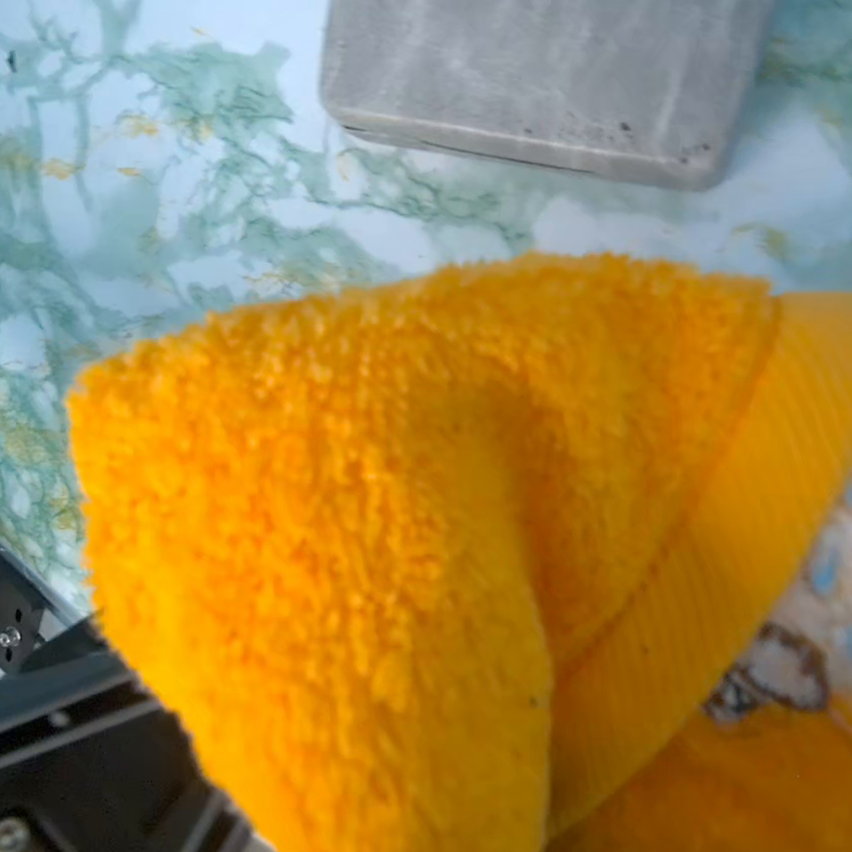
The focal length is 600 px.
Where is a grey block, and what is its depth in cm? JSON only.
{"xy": [585, 62], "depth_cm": 20.7}
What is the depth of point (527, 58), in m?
0.213
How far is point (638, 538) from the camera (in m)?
0.069
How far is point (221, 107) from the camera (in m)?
0.295
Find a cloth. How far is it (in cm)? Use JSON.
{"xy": [460, 504], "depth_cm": 5.9}
